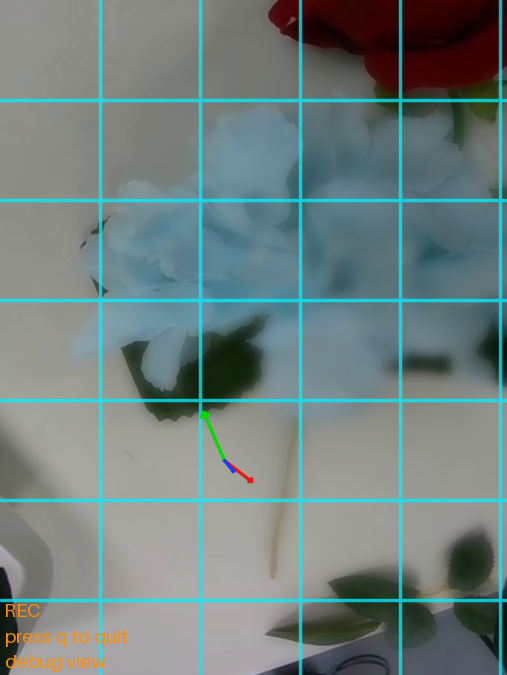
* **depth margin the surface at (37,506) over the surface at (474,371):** 15.2 centimetres
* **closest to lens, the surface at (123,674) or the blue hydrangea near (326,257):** the blue hydrangea near (326,257)
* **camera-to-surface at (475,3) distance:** 14.7 centimetres
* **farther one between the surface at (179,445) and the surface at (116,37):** the surface at (179,445)
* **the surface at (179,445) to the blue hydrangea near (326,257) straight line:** 16.8 centimetres
